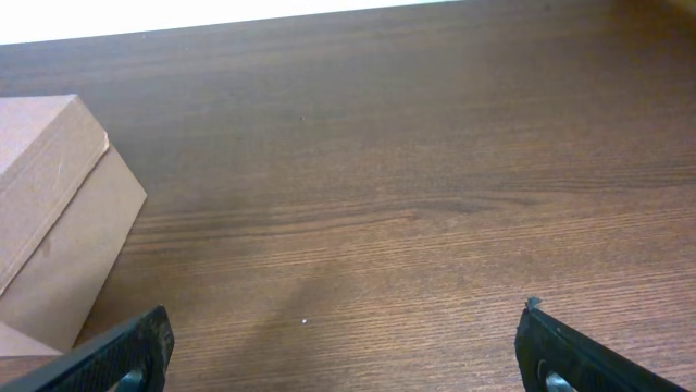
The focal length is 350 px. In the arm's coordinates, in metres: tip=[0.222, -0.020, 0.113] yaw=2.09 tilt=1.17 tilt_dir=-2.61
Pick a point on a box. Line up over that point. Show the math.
Box: at (47, 298)
Spot straight below the gripper: below the picture
Gap right in the picture ≈ -0.176 m
Gap up in the picture ≈ 0.052 m
Picture right, in the arm's axes = (cos(yaw), sin(yaw)) = (cos(2.09), sin(2.09)) = (-0.496, 0.868)
Picture up, in the arm's axes = (-sin(yaw), cos(yaw)) = (-0.868, -0.496)
Move = gap right × picture right + gap up × picture up = -0.176 × (-0.496, 0.868) + 0.052 × (-0.868, -0.496) = (0.042, -0.179) m
New position = tip + move = (0.222, -0.020) + (0.042, -0.179) = (0.264, -0.199) m
Length of the move = √(0.042² + (-0.179)²) = 0.184 m
Lined up before the move (within 0.02 m)? 0.184 ≥ 0.02, so no
